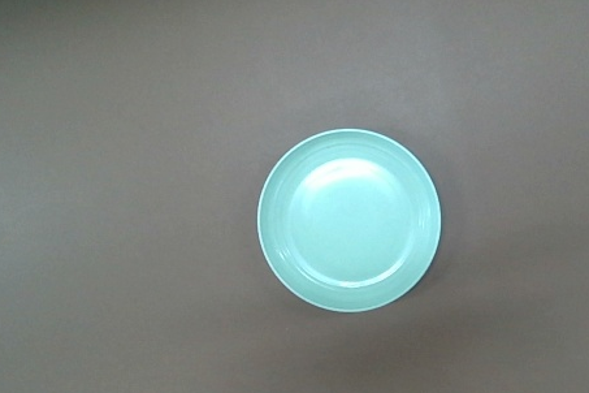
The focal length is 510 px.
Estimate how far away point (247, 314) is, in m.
0.585
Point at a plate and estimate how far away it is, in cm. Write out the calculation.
Pixel: (349, 210)
Opposite edges: (258, 220), (440, 220)
Apparent span = 440 - 258 = 182 px
Physical span ~ 19.7 cm
Distance from the camera = focal length * physical span / apparent span = 510 * 19.7 / 182 = 55.2 cm
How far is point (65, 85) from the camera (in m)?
0.571
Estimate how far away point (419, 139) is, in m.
0.554
